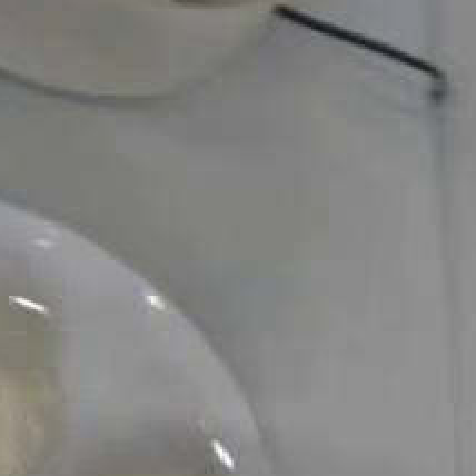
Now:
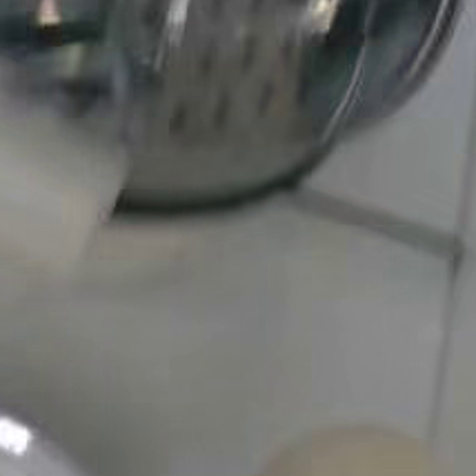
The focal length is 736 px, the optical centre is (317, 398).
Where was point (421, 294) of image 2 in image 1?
[415, 128]
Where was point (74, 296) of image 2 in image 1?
[108, 118]
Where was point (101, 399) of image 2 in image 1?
[156, 230]
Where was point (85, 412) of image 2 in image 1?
[144, 245]
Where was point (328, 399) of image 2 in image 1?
[359, 231]
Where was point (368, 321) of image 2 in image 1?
[377, 153]
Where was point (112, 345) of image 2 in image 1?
[155, 172]
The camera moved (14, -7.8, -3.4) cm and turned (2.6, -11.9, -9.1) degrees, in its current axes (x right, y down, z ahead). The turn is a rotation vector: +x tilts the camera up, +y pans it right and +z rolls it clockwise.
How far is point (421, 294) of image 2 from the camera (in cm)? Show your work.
In image 1: (415, 128)
Lens distortion: small
Without the rotation = (415, 128) rotated by (-2.6, 11.9, 9.1) degrees = (616, 183)
Disparity in x = 616 - 421 = 195 px
Pixels from centre = 616 - 317 = 299 px
Depth = (focal length × move right - pixels from centre × move ahead) / disparity = (736 × 14 - 299 × (-3.4)) / 195 = (10304 - (-1016.6)) / 195 = 11320.6 / 195 = 58.1 cm
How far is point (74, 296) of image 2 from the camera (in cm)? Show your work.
In image 1: (108, 118)
Lens distortion: small
Without the rotation = (108, 118) rotated by (-2.6, 11.9, 9.1) degrees = (309, 147)
Disparity in x = 309 - 74 = 235 px
Pixels from centre = 309 - 317 = -8 px
Depth = (focal length × move right - pixels from centre × move ahead) / disparity = (736 × 14 - (-8) × (-3.4)) / 235 = (10304 - 27.2) / 235 = 10276.8 / 235 = 43.7 cm
